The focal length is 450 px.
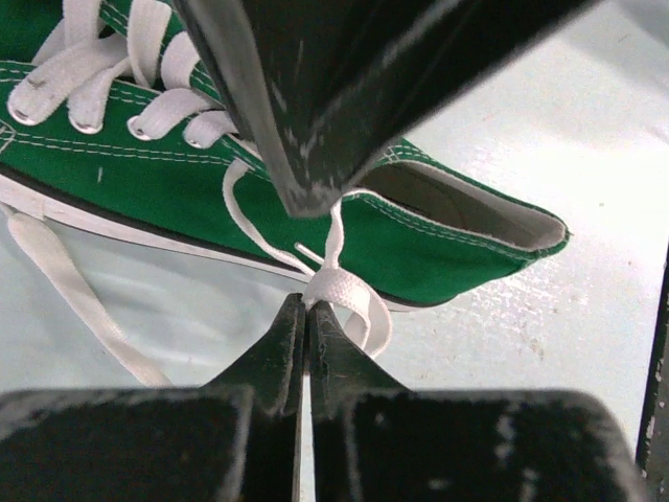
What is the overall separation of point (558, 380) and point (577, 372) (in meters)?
0.016

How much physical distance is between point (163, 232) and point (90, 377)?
6.5 centimetres

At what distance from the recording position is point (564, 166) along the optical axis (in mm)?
283

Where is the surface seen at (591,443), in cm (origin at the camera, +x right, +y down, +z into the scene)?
(1.8, 1.4, 3.2)

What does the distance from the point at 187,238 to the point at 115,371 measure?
62 mm

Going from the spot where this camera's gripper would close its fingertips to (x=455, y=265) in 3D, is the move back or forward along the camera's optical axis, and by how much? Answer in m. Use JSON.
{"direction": "forward", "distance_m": 0.030}

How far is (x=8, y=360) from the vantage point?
15.8 centimetres

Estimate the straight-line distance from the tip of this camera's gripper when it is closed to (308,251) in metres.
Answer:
0.024

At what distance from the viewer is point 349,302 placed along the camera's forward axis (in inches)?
5.25

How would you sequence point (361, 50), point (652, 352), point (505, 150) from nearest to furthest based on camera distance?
1. point (361, 50)
2. point (505, 150)
3. point (652, 352)

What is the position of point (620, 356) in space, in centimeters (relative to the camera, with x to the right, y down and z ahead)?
(18.4, 6.8, 29.5)

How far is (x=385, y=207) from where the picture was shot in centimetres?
16.6

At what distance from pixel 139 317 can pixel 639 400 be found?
313mm

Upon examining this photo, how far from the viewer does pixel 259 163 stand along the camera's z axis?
13.9 cm

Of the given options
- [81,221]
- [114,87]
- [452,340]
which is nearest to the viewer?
[114,87]

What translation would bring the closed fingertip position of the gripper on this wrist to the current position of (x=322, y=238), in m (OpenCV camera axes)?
(0.004, -0.022, 0.014)

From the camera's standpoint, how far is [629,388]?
0.298 meters

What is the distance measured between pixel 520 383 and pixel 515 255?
122 millimetres

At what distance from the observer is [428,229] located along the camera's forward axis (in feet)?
0.561

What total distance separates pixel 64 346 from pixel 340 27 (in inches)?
6.33

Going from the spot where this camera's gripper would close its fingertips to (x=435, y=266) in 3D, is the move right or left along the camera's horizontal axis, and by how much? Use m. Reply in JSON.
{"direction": "right", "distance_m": 0.048}

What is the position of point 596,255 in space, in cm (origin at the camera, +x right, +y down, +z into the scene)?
(16.6, 0.3, 29.0)

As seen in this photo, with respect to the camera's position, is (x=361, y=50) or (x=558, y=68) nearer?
(x=361, y=50)

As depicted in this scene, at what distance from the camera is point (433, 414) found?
3.3 cm

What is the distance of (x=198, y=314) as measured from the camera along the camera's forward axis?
0.187 m

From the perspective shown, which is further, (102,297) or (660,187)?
(660,187)

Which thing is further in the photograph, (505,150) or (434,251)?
(505,150)
